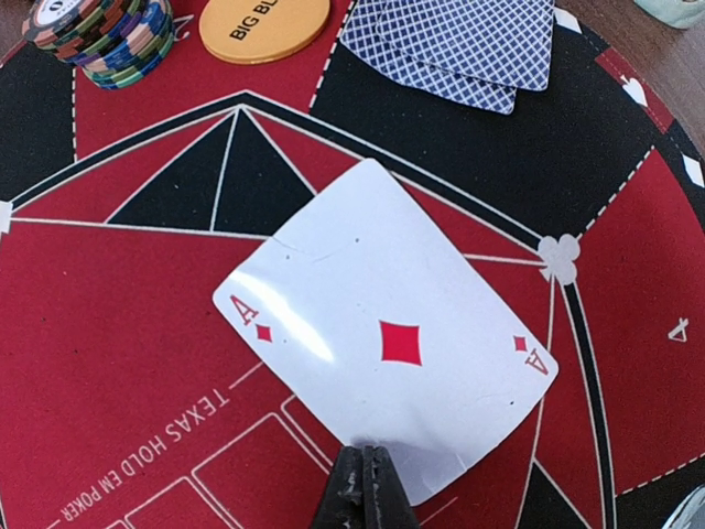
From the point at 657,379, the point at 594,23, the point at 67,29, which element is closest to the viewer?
the point at 67,29

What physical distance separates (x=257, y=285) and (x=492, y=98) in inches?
3.60

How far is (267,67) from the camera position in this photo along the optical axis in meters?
0.111

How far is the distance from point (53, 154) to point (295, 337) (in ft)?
0.386

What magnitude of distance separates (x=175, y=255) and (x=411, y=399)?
3.10 inches

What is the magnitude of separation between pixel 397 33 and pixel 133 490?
0.565 ft

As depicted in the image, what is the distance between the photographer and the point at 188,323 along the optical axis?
0.099 meters

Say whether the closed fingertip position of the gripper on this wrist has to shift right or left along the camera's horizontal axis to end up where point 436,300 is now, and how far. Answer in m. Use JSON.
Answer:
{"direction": "right", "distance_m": 0.020}

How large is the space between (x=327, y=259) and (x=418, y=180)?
35mm

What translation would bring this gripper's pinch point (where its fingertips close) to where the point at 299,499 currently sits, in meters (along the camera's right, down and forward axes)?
(-0.019, 0.014, 0.000)

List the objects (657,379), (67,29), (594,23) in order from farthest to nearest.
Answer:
(594,23) > (657,379) > (67,29)

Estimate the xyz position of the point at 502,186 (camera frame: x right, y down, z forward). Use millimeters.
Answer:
(44, -23, 106)

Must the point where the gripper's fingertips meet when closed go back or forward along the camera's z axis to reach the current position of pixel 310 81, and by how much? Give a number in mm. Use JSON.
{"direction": "forward", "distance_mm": 19}

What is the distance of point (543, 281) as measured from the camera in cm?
10.3

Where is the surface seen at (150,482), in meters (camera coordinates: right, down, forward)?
(-0.065, 0.070, 0.092)

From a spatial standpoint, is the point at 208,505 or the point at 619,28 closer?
the point at 208,505

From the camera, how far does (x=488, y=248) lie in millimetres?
104

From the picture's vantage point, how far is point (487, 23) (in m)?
0.111

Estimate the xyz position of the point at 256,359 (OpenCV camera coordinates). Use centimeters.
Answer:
(-2.8, 2.7, 9.8)

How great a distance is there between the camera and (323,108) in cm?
10.9

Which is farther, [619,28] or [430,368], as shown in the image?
[619,28]

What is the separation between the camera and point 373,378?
3.77 inches

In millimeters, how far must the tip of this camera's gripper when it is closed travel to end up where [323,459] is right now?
12

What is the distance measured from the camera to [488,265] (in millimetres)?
103

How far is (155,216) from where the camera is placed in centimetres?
10.4

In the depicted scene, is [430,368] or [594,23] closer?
[430,368]
